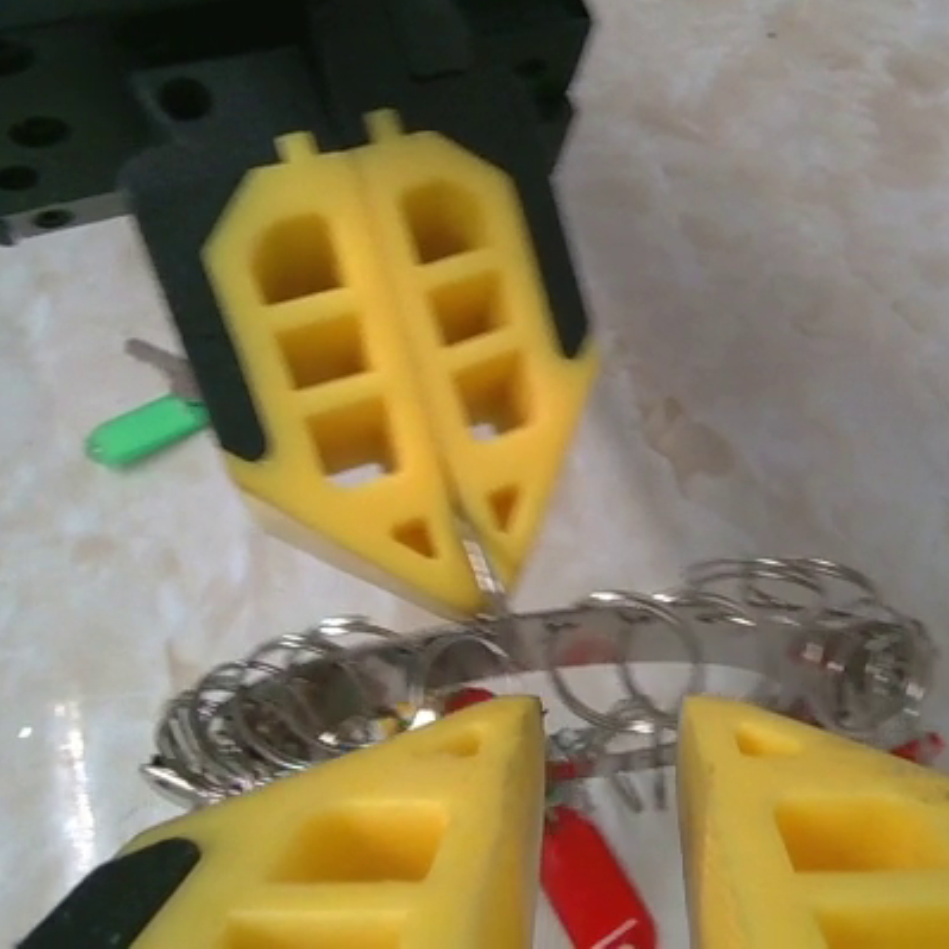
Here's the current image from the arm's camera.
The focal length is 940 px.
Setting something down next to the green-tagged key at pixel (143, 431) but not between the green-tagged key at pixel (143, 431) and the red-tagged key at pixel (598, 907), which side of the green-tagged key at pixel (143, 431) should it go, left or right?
Left
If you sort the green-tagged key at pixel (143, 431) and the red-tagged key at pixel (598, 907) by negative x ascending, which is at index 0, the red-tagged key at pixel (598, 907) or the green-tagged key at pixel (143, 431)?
The red-tagged key
